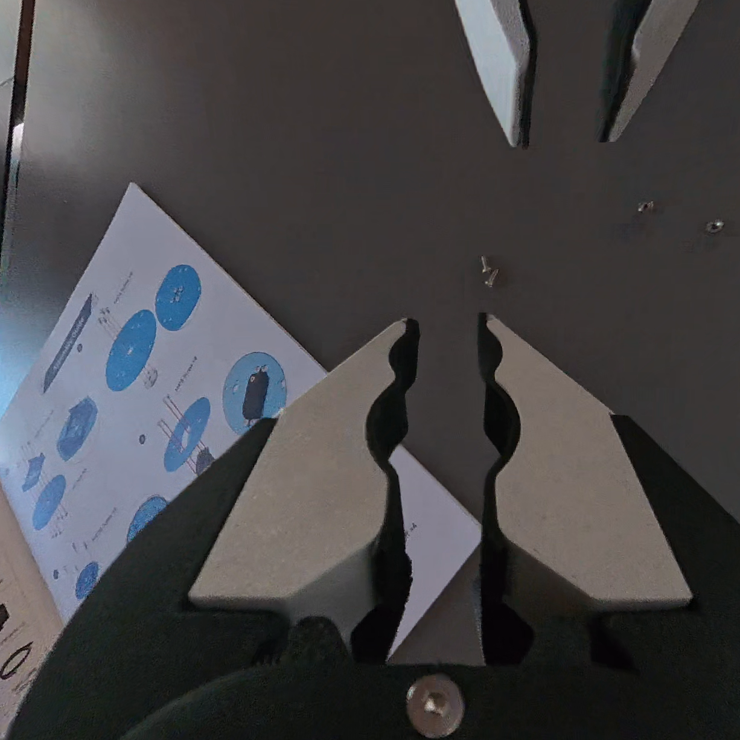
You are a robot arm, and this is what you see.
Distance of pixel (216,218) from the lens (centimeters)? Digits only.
27.1
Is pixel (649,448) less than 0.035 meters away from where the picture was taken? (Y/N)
N
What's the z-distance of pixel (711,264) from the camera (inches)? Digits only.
5.3
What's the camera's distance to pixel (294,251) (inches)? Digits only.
9.3
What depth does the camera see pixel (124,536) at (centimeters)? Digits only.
27.8
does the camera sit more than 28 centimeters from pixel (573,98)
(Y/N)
N
